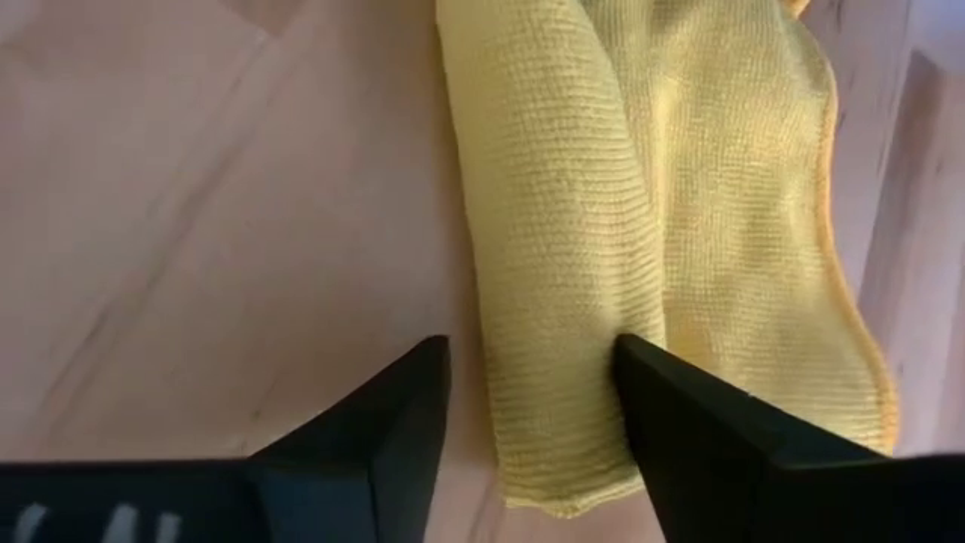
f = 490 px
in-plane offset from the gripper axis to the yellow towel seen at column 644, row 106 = 3.2 cm to the right / 5.2 cm up
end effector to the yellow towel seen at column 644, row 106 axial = 4.1 cm
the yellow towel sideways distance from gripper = 3.2 cm to the right
